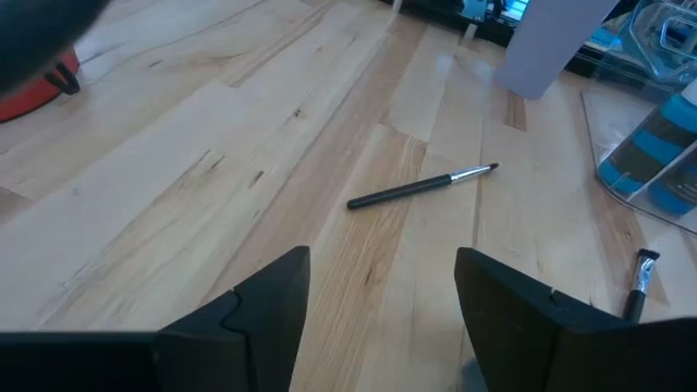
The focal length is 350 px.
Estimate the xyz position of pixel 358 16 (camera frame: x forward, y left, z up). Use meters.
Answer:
(0.435, -0.010, 0.226)

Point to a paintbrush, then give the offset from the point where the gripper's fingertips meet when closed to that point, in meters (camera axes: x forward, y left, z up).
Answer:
(419,187), offset (0.128, -0.036, 0.027)

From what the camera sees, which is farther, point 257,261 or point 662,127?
point 662,127

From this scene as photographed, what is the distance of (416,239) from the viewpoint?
21.2cm

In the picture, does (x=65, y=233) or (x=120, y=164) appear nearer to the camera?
(x=65, y=233)

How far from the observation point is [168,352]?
3.7 cm

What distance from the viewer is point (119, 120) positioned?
0.729 feet

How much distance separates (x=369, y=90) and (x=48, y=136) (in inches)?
9.16

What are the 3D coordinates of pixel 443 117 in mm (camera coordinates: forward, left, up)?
(318, -84, 74)

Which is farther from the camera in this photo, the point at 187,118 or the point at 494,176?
the point at 494,176

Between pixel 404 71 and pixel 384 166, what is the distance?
0.16 metres

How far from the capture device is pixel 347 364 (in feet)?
0.51

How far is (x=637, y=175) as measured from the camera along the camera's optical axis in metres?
0.28

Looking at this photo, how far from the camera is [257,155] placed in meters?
0.23

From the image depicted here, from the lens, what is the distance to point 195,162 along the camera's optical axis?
213 mm

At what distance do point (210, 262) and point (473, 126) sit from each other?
25.1 centimetres

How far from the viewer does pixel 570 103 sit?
40.4cm

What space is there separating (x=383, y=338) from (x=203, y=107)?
0.20 m
